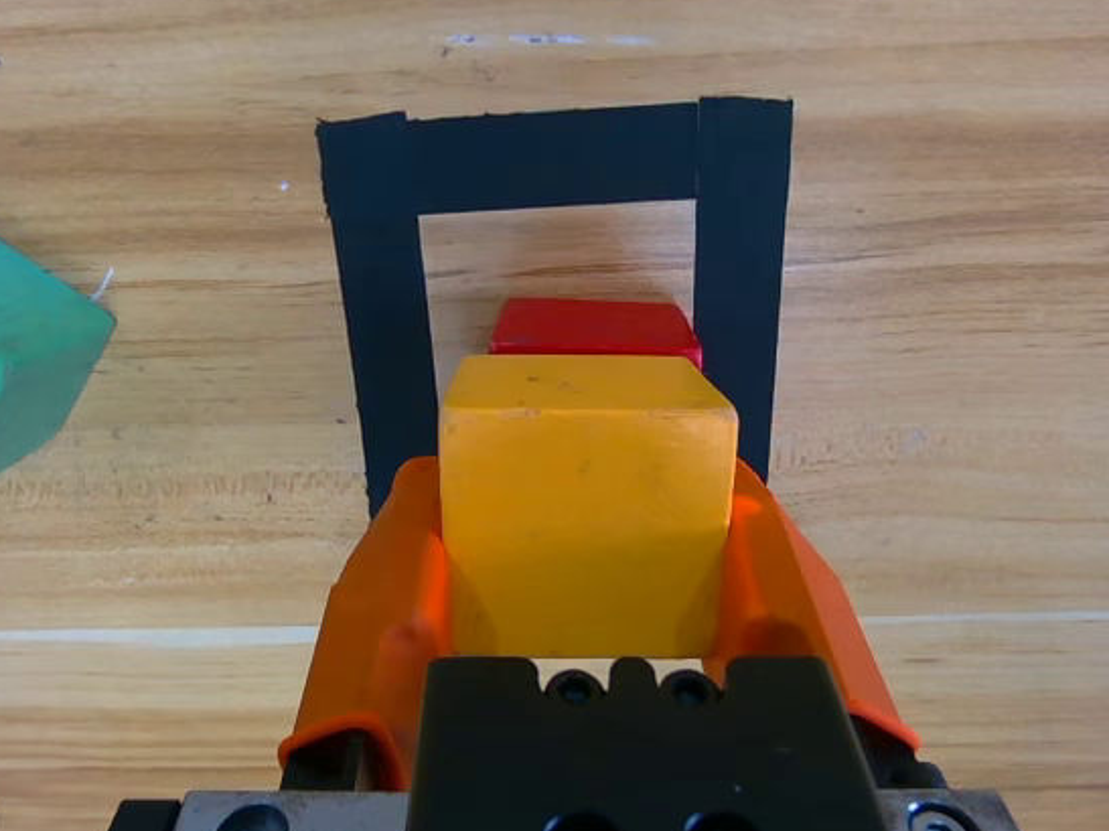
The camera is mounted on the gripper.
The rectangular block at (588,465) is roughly 41 millimeters across.
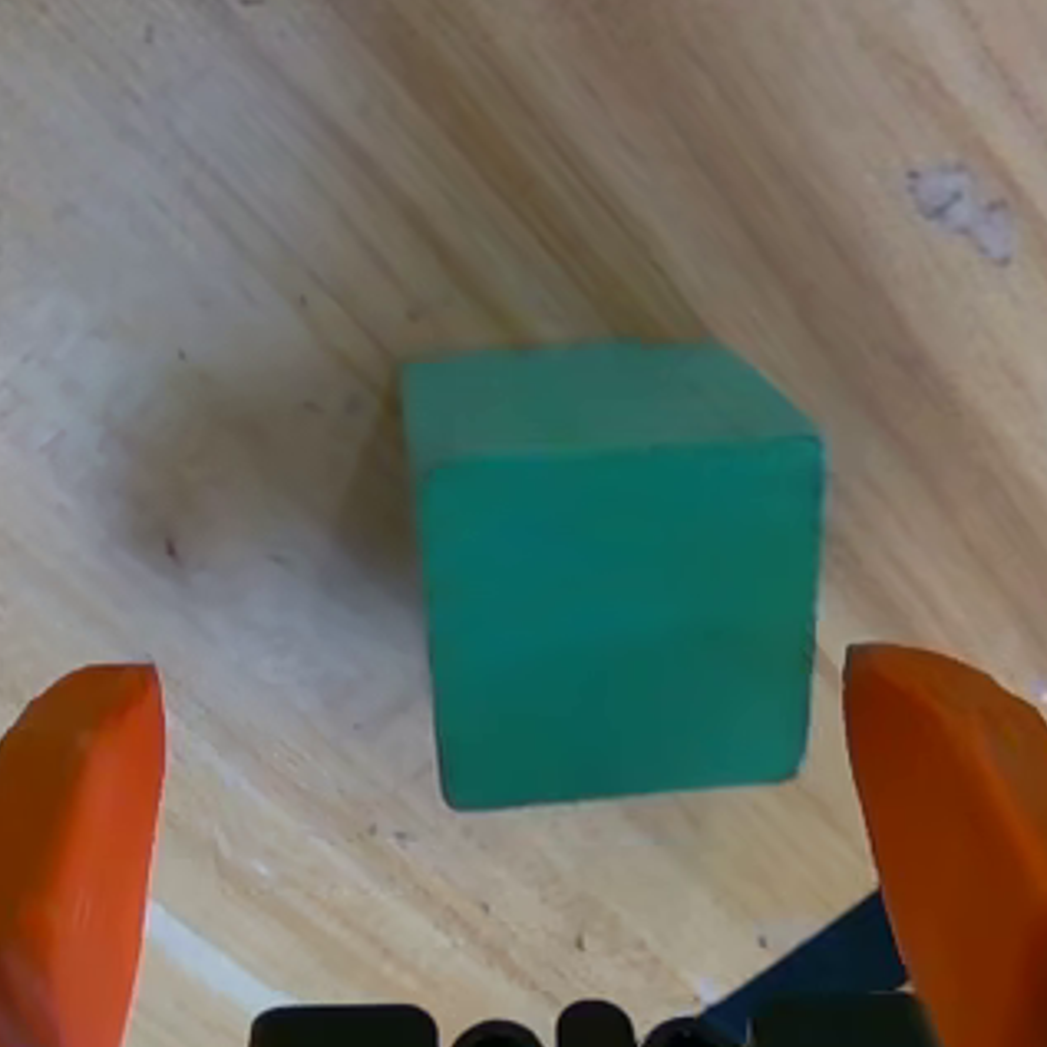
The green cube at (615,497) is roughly 40 millimeters across.
